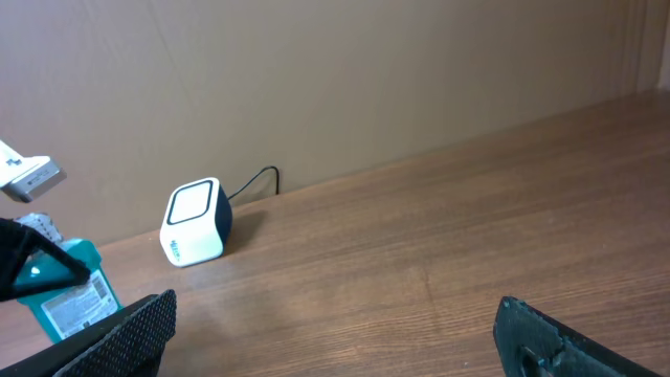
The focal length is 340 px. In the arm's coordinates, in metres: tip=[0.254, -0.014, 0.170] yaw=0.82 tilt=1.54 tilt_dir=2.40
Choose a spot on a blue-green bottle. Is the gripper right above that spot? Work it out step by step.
Blue-green bottle: pixel (68, 308)
Going straight down, the gripper lands: below the picture
Error right in the picture ≈ -0.316 m
Error up in the picture ≈ 0.185 m
Picture right, in the arm's axes = (cos(yaw), sin(yaw)) = (cos(0.82), sin(0.82)) = (0.682, 0.731)
Picture up, in the arm's axes = (-sin(yaw), cos(yaw)) = (-0.731, 0.682)
Move = error right × picture right + error up × picture up = -0.316 × (0.682, 0.731) + 0.185 × (-0.731, 0.682) = (-0.351, -0.105) m
Goal = tip + move = (0.254, -0.014) + (-0.351, -0.105) = (-0.097, -0.119) m
Length of the move = √((-0.351)² + (-0.105)²) = 0.366 m
Lined up (within 0.02 m)? 0.366 ≥ 0.02, so no
